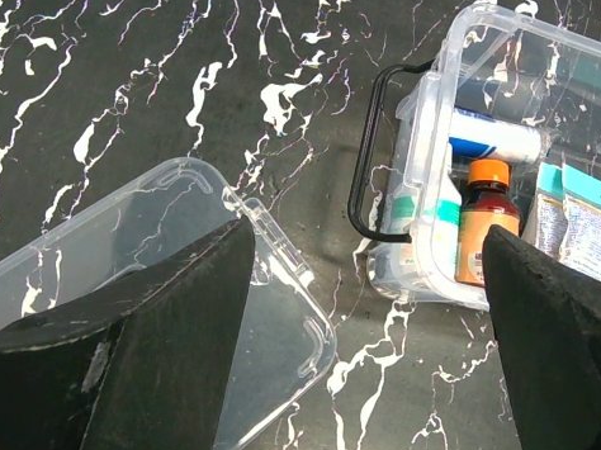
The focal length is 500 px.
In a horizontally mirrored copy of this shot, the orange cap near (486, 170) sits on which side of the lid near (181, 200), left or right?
Left
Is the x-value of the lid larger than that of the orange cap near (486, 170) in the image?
No
